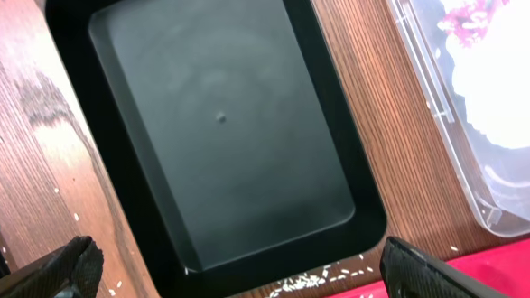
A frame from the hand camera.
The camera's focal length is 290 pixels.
In the left-right direction, how far is the black tray @ (198,61) from the fingers? No need to be exact. Spell it out.
left four centimetres

Vertically, in the gripper's view, how far is the black tray @ (198,61) from the jaws' center line? No need to be exact. Spell it out.
up three centimetres

